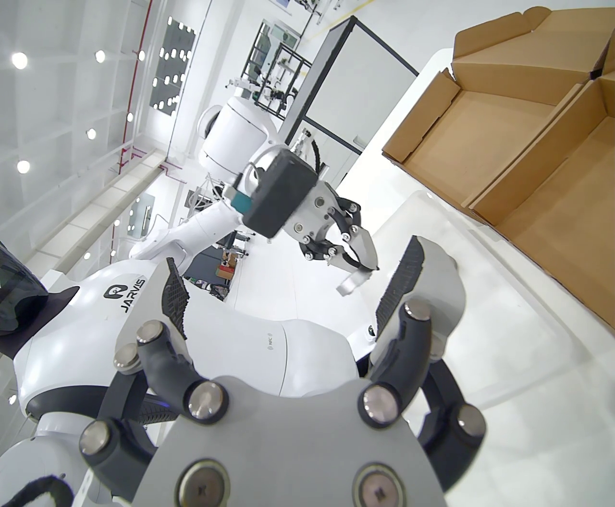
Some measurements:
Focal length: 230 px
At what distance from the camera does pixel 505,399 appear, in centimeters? about 25.9 cm
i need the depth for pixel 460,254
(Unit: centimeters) about 38.0 cm
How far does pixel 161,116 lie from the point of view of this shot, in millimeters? about 5664 mm
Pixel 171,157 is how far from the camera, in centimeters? about 615.6 cm
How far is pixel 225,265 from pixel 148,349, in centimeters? about 610.6 cm
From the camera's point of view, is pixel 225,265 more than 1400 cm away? no
